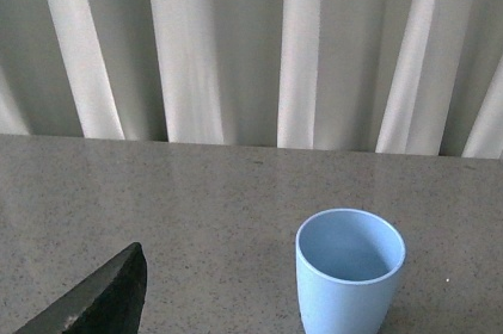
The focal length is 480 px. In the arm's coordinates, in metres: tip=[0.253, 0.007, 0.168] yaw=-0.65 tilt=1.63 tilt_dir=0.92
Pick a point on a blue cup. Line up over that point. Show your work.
Blue cup: pixel (350, 252)
Where the gripper would land: below the picture
Error right in the picture ≈ 0.041 m
Error up in the picture ≈ 0.238 m
Picture right, in the arm's axes = (cos(yaw), sin(yaw)) = (cos(-0.65), sin(-0.65)) = (0.796, -0.605)
Picture up, in the arm's axes = (-sin(yaw), cos(yaw)) = (0.605, 0.796)
Move = error right · picture right + error up · picture up = 0.041 · (0.796, -0.605) + 0.238 · (0.605, 0.796) = (0.177, 0.165) m
Target = tip + move = (0.253, 0.007) + (0.177, 0.165) = (0.430, 0.172) m
Length of the move = √(0.177² + 0.165²) = 0.242 m
Lined up already (within 0.02 m)? 0.242 ≥ 0.02, so no
